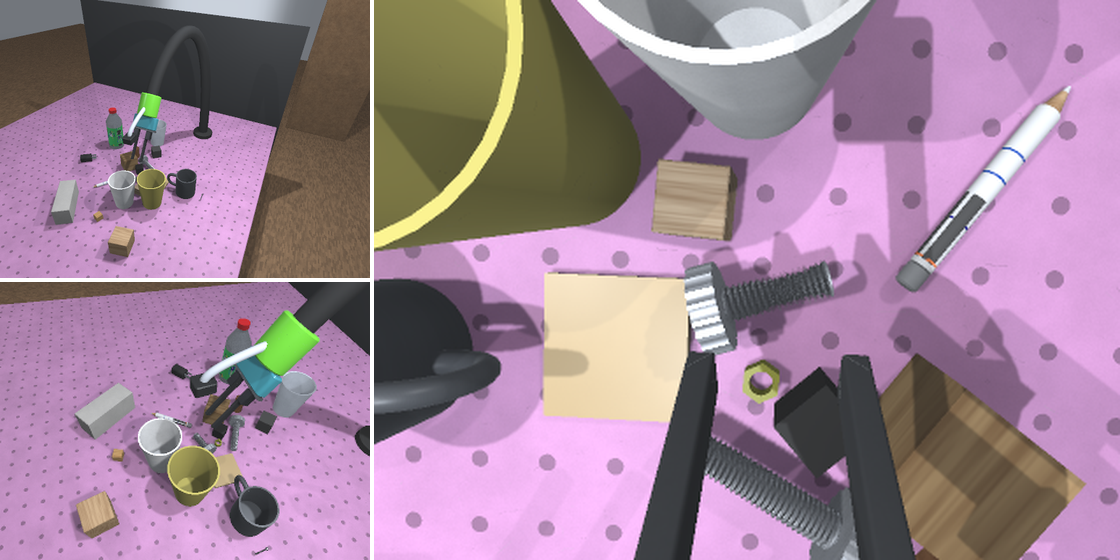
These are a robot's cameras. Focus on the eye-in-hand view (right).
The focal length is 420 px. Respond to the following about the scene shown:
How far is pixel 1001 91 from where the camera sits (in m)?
0.179

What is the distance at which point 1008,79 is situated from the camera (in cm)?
17.8

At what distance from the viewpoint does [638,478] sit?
204 mm

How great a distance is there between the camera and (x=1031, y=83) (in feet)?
0.582

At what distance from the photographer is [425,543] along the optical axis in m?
0.216

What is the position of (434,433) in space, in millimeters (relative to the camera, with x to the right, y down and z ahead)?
(-150, 74, 212)

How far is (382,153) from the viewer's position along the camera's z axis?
142 mm

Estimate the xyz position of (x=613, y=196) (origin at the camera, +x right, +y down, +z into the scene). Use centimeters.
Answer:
(-5.4, -3.5, 17.6)

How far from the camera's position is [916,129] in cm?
18.3

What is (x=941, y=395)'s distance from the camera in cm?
14.8

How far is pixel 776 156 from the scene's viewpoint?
0.189 metres

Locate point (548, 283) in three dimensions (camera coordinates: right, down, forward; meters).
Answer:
(-0.089, 0.001, 0.195)
